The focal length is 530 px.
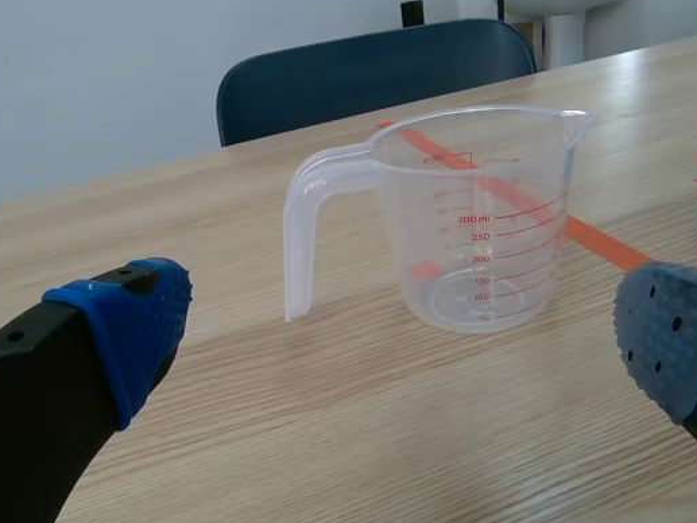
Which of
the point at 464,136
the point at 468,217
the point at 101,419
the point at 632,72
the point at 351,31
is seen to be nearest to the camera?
the point at 101,419

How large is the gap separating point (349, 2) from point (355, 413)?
1764mm

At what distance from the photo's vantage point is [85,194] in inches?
21.87

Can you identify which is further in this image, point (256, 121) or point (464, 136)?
point (256, 121)

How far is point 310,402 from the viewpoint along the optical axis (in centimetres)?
22.8

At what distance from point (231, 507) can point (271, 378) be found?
70mm

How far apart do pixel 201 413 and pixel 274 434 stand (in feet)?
0.131

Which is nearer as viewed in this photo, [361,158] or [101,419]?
[101,419]

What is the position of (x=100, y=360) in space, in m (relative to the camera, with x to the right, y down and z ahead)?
(-0.041, 0.016, 0.086)

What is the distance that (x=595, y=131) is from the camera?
0.484 metres

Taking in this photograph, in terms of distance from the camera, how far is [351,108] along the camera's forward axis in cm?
73.1

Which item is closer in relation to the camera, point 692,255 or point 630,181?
point 692,255

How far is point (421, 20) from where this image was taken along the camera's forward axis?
197.6 centimetres

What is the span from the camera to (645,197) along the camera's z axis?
353mm

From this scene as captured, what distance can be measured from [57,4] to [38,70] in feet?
0.449

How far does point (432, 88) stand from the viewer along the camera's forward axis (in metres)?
0.739

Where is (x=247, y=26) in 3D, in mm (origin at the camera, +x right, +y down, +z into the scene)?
(-268, -624, 1438)

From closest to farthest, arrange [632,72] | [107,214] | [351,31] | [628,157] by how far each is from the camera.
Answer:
[628,157]
[107,214]
[632,72]
[351,31]

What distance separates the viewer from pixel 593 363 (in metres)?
0.222

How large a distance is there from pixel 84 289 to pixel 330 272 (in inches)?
9.60

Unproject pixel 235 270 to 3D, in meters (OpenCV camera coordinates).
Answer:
(-0.075, 0.006, 0.351)

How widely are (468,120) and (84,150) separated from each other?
109.7 cm

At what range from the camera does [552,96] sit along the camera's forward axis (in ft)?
2.003
